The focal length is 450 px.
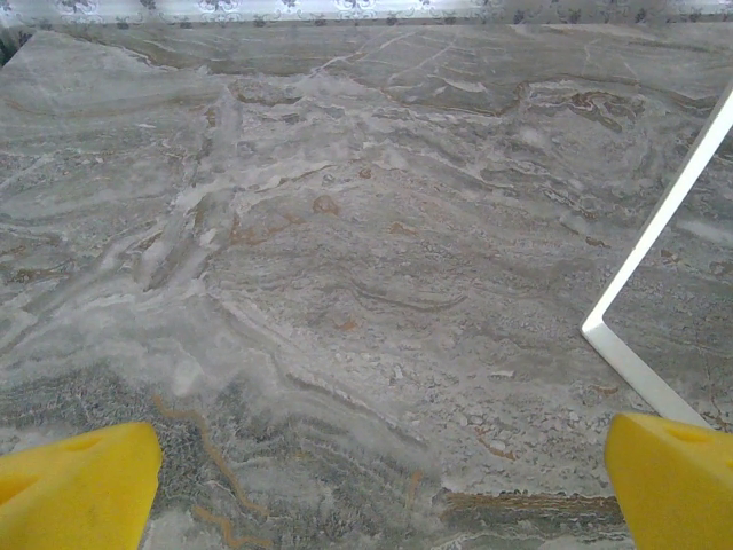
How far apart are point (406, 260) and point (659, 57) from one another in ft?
0.979

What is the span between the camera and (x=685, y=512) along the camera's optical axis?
7.0 centimetres

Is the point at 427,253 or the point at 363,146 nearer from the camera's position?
the point at 427,253

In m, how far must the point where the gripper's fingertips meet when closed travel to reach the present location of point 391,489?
0.069

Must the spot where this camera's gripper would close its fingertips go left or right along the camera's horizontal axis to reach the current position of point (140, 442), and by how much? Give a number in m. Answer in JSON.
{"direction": "left", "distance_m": 0.047}

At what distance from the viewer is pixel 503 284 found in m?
0.206

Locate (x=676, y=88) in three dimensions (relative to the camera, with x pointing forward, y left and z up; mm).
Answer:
(319, -218, 134)

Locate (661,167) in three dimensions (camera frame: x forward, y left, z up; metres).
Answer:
(0.262, -0.171, 0.064)

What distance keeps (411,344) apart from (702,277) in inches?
5.70

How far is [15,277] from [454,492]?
0.697 feet

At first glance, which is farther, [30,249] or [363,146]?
[363,146]

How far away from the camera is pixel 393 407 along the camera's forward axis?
169mm

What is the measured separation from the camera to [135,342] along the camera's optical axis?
18.5cm

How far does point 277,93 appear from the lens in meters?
0.308

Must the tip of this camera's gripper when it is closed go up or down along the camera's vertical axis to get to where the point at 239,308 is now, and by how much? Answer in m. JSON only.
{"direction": "up", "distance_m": 0.021}

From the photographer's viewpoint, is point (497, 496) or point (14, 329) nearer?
point (497, 496)

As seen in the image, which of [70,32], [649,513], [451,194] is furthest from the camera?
[70,32]

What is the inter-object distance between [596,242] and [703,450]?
6.66 inches

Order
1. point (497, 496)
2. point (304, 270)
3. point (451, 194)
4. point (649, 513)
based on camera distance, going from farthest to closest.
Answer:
point (451, 194) → point (304, 270) → point (497, 496) → point (649, 513)

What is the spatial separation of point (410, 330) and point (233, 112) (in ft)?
0.643

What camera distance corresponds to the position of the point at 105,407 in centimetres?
16.7

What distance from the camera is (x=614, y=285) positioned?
6.56 inches

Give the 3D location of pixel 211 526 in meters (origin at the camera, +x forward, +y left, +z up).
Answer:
(0.143, 0.052, -0.080)

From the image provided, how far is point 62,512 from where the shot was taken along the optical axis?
0.220 ft

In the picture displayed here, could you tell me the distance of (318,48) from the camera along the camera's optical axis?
0.350m

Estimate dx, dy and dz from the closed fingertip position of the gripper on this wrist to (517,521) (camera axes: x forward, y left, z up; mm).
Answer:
(52, -46, -45)

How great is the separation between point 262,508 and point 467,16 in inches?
16.36
